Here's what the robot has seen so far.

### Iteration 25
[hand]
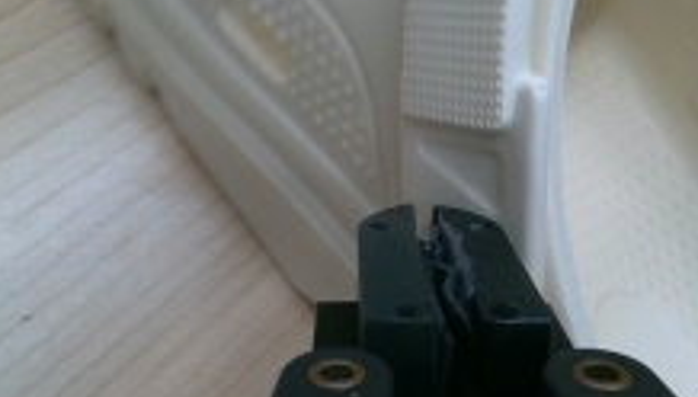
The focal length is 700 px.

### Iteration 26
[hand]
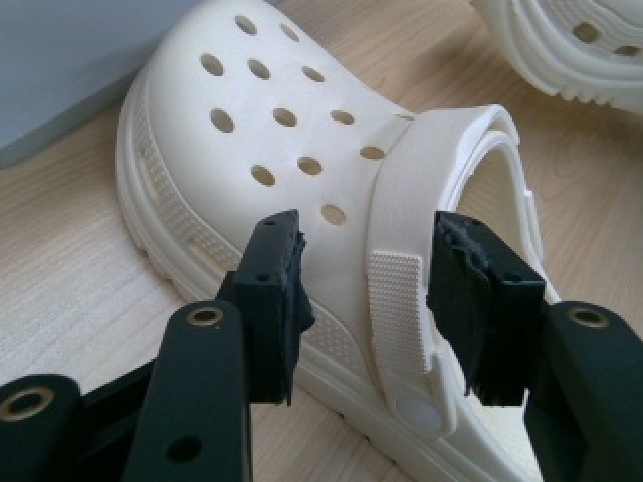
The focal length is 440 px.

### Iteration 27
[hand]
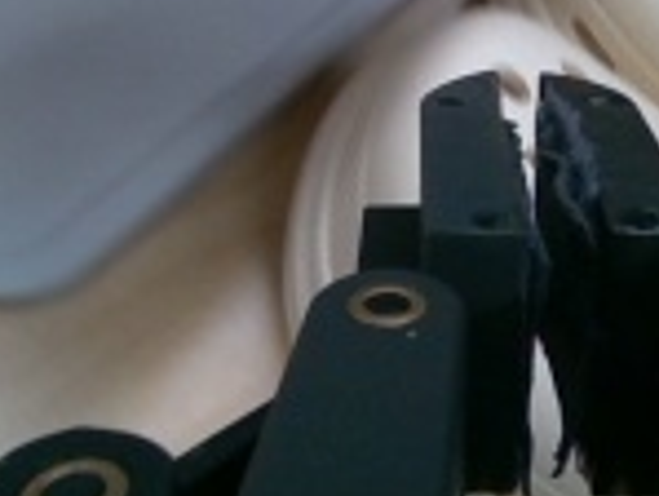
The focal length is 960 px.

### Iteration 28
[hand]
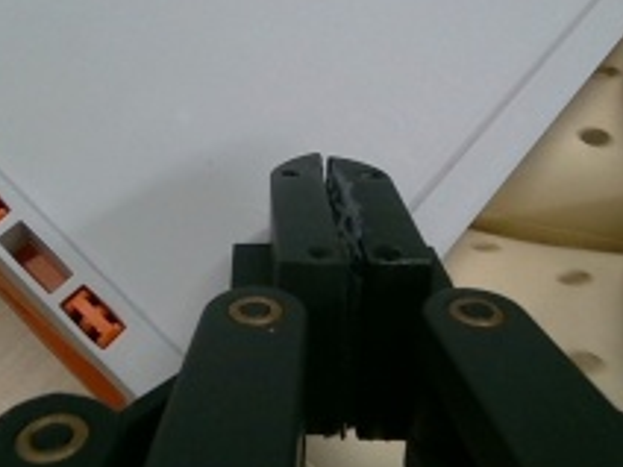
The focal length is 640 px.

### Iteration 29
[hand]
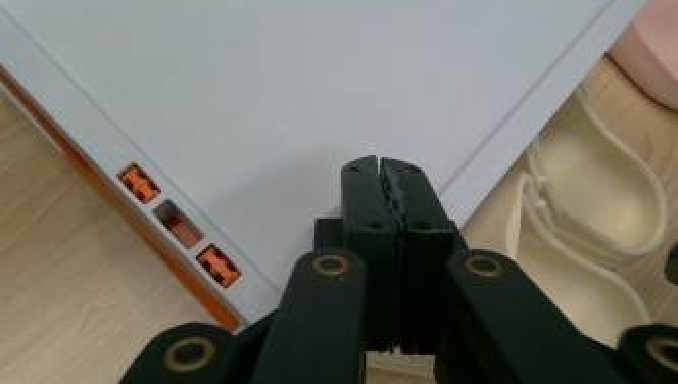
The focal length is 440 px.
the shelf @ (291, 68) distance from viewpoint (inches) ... 4.8
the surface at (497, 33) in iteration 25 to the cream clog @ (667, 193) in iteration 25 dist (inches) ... 3.9
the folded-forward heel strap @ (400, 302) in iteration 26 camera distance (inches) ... 4.9
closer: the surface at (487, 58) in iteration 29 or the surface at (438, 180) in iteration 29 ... surface at (438, 180) in iteration 29
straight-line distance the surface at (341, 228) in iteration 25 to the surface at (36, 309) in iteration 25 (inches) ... 2.4
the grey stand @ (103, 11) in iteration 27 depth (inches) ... 10.4
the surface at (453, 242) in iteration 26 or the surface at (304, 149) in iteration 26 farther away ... surface at (304, 149) in iteration 26
